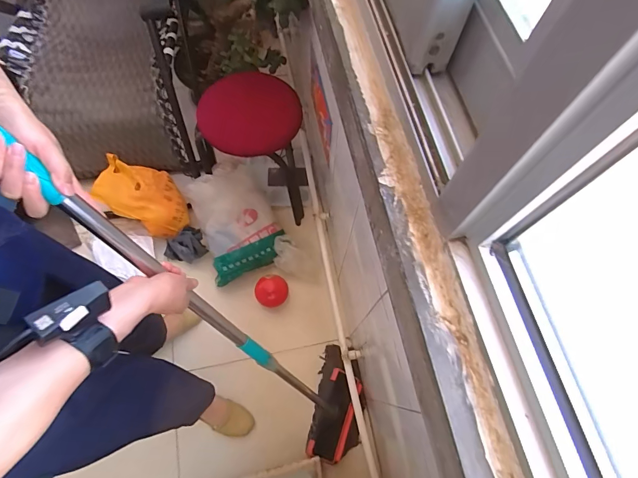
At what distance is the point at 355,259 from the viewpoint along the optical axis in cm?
124.7

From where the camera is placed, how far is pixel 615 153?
0.145 metres

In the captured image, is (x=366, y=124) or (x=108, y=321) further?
(x=108, y=321)

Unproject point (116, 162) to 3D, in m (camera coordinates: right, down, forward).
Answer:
(-0.675, -0.256, 1.227)

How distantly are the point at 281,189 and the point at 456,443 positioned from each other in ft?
4.056

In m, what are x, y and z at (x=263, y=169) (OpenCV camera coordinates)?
(-0.216, -0.276, 1.438)

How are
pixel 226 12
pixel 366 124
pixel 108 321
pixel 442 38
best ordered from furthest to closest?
pixel 226 12
pixel 108 321
pixel 366 124
pixel 442 38

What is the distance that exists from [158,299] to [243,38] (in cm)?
87.3

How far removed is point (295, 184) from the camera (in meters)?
1.413

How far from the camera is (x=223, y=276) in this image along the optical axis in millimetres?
1220

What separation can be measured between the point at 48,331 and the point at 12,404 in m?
0.063

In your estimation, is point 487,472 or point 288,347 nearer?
point 487,472

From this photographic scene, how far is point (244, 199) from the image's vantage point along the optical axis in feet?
4.023

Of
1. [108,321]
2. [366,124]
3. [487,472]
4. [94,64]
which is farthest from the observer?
[94,64]

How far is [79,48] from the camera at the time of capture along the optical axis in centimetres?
124.8

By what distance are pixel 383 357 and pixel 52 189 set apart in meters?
0.872

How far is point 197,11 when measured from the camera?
1.248 meters

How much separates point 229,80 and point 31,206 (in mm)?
803

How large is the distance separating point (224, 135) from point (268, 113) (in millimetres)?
140

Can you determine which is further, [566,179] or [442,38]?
[442,38]

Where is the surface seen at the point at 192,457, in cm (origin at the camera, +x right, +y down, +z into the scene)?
(-51.5, 89.0, 149.0)

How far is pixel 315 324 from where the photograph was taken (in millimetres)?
1255

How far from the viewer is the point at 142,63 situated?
116.4 cm
